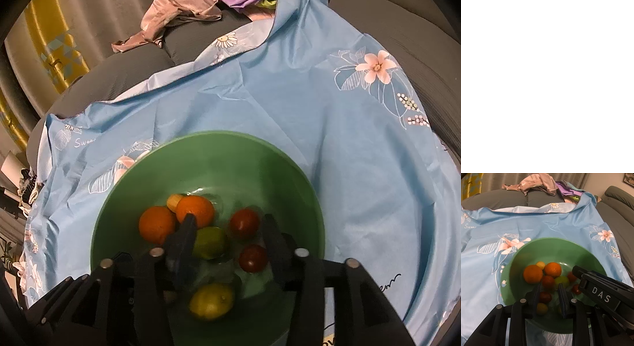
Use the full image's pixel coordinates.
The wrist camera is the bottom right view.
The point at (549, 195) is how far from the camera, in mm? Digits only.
436
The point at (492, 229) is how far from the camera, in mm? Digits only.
303
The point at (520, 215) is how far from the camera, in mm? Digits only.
426
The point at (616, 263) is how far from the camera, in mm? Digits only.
321
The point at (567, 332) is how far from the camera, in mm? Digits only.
65
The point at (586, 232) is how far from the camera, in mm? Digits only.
468
